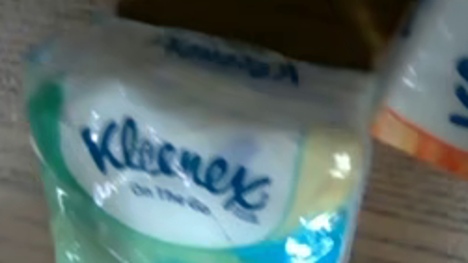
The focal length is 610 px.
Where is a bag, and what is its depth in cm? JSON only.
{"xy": [202, 138], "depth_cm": 8.7}
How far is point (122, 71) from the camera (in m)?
0.089
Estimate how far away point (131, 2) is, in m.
0.109
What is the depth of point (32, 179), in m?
0.138
